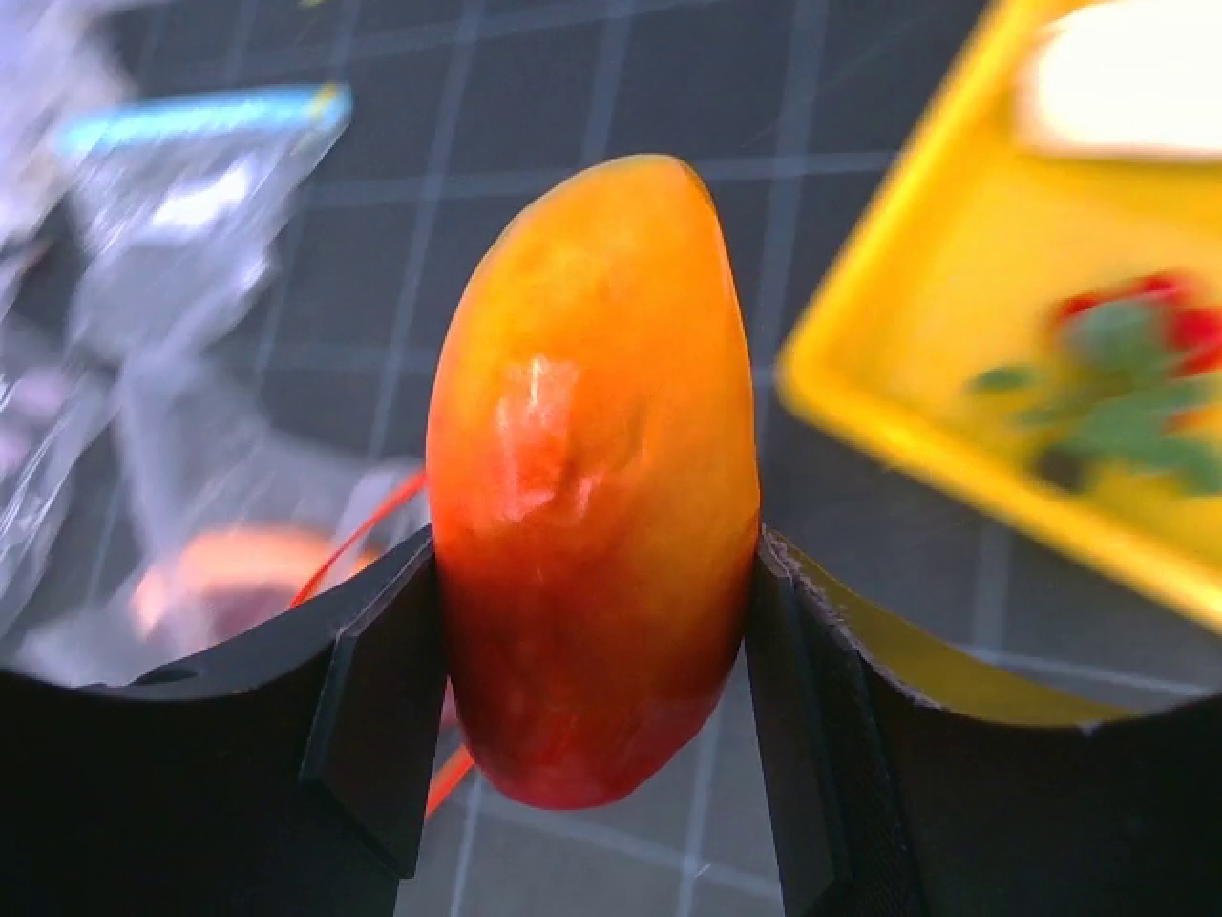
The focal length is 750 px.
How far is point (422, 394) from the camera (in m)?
0.416
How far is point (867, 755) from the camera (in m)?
0.074
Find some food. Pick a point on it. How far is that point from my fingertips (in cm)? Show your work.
Where the fingertips would meet: at (599, 548), depth ~ 14.9 cm
Food: at (592, 447), depth ~ 10.1 cm
Ahead = object depth - fingertip depth = 10.1 - 14.9 = -4.8 cm
Right of the fingertips ~ 0.0 cm
Down from the fingertips ~ -1.9 cm
Straight-line distance = sqrt(ahead**2 + right**2 + down**2) = sqrt((-4.8)**2 + 0.0**2 + (-1.9)**2) = 5.2 cm
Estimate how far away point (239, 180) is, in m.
0.478
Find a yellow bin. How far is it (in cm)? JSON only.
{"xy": [982, 230], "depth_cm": 31.8}
